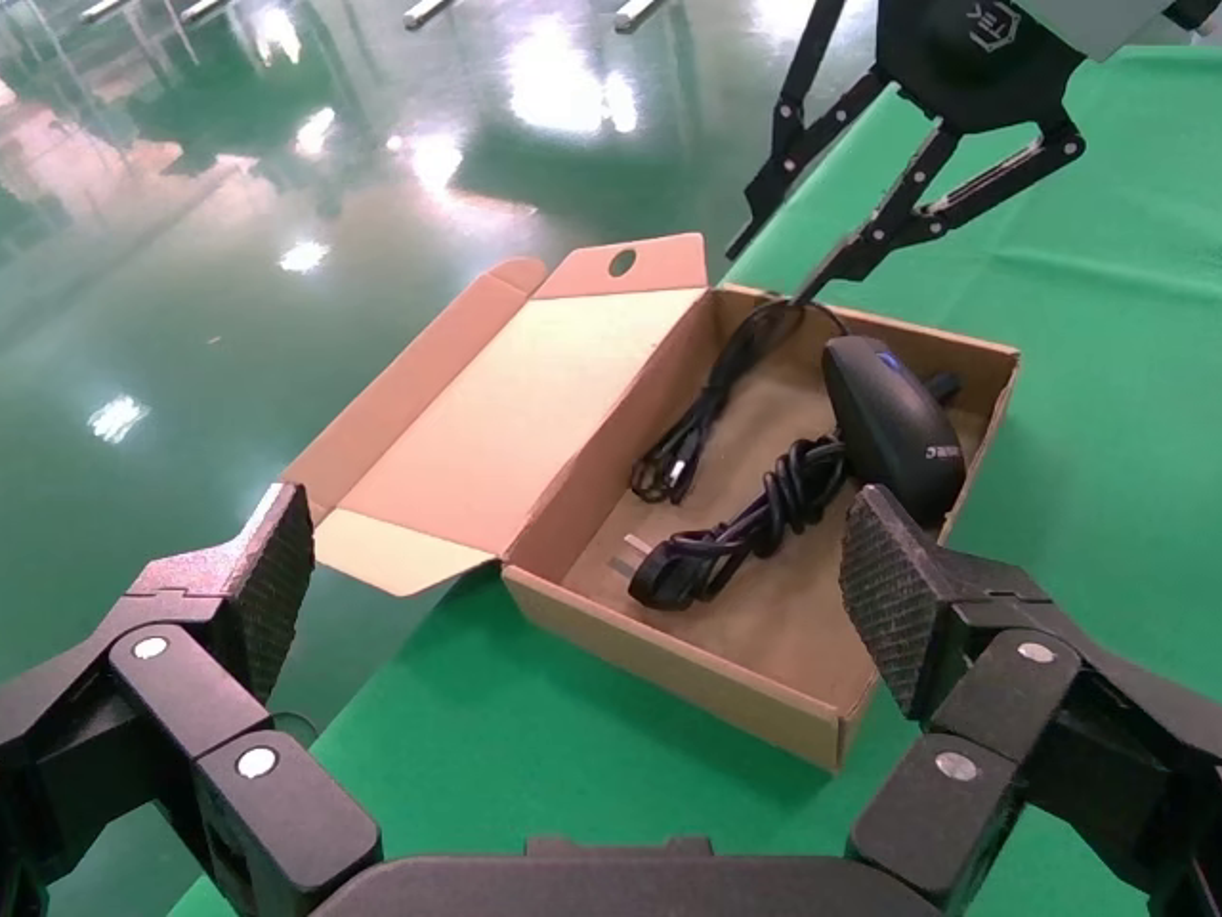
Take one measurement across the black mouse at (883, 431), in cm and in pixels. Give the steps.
Actual size ~ 4.9 cm
Edge pixels: (845, 444), (943, 411)
Size in pixels = sqrt((943 - 845)**2 + (444 - 411)**2) = 103 px
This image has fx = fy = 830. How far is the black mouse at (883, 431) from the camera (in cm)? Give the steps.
Distance = focal length * actual size / size in pixels = 830 * 4.9 / 103 = 39.5 cm
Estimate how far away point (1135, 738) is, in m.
0.099
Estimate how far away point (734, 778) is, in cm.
37.9
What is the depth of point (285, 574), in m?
0.145
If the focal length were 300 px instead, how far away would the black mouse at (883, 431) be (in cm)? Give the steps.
Distance = focal length * actual size / size in pixels = 300 * 4.9 / 103 = 14.3 cm
